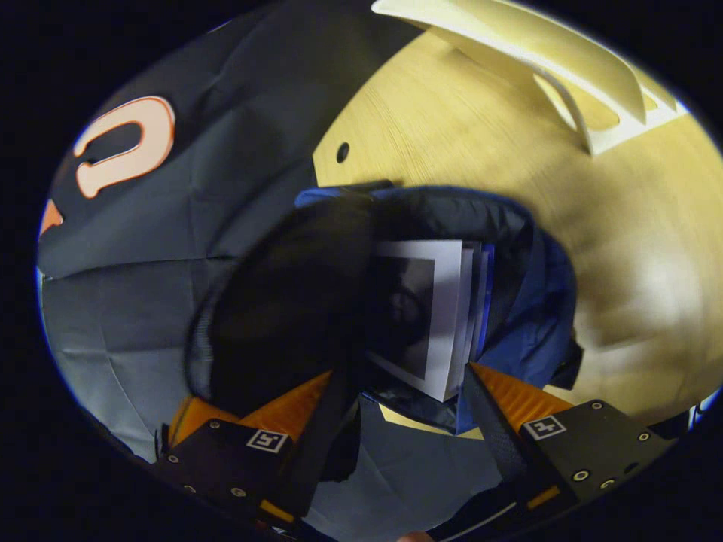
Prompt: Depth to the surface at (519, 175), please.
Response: I'd say 20.4 centimetres.

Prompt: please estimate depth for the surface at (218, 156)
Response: It's roughly 45.8 centimetres from the lens.

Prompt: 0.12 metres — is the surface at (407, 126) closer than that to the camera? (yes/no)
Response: No

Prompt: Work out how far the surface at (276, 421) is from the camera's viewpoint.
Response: I'd say 8.5 centimetres.

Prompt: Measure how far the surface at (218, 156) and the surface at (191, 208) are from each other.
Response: Roughly 15.8 centimetres.

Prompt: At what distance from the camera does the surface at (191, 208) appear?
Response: The depth is 49.5 centimetres.

